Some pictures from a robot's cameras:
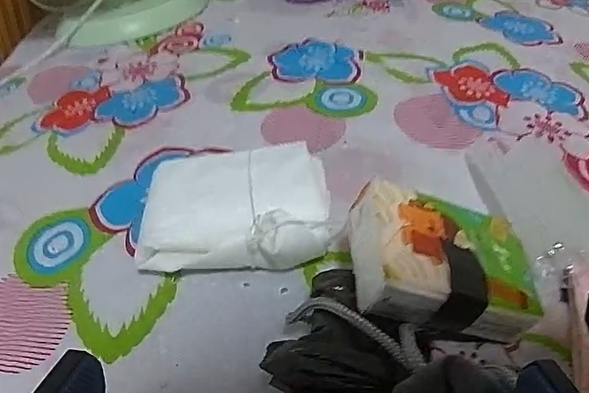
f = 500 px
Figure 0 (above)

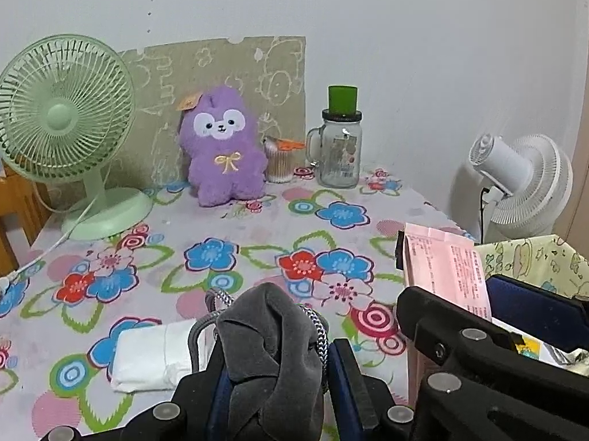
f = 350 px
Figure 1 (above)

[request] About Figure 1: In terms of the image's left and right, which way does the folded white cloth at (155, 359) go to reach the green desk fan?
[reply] left
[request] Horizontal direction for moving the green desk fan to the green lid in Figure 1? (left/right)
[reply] right
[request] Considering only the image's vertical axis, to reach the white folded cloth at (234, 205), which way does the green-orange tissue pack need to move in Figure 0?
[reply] up
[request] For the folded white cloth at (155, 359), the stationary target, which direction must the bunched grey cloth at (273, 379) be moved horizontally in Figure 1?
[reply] left
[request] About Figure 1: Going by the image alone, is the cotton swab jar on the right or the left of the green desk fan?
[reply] right
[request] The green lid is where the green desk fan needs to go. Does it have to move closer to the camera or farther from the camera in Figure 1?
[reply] farther
